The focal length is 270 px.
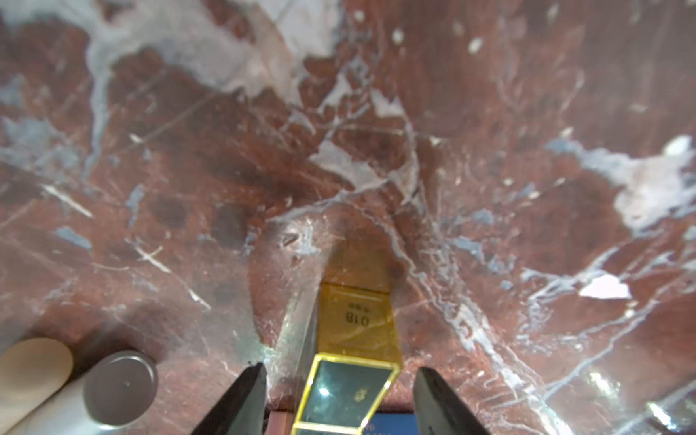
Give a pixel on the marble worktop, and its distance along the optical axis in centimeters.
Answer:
[131,193], 6.5 centimeters

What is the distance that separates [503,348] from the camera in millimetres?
102

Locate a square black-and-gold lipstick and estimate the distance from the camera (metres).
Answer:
(357, 329), 0.073 metres

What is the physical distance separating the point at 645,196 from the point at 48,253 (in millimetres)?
162

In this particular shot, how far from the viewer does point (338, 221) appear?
0.071 m

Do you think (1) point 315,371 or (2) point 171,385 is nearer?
(1) point 315,371

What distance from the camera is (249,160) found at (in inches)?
2.43

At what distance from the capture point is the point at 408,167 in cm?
6.4

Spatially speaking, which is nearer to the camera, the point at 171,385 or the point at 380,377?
the point at 380,377

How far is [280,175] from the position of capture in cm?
6.4

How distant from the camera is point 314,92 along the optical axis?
55 mm

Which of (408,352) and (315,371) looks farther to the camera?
(408,352)

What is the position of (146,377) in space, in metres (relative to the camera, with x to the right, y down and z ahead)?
(-0.075, 0.056, 0.095)

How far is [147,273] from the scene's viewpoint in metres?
0.078

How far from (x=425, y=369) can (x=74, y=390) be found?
116mm

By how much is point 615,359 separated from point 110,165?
179 mm

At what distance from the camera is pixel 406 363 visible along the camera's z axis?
0.106 metres

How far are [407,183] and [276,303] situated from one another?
0.181 ft

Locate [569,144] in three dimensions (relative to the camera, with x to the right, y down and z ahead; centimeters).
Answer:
(5.0, -1.5, 6.3)
